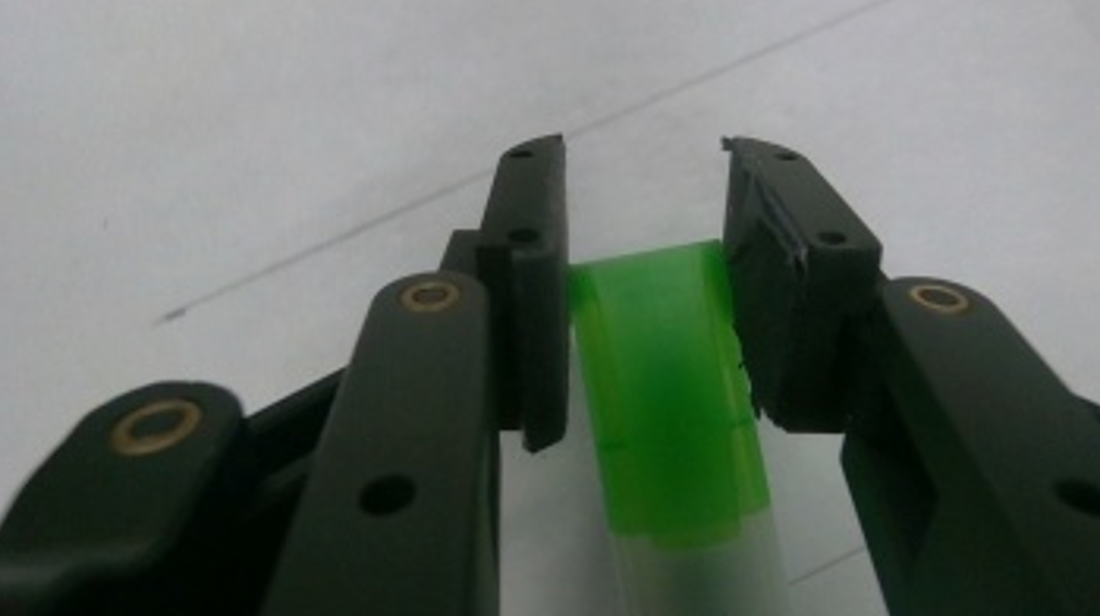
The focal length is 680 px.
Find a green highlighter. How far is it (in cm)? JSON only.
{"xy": [658, 347], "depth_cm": 10.1}
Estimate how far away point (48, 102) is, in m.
0.15
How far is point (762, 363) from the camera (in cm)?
9.4
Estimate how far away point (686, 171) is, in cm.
14.0
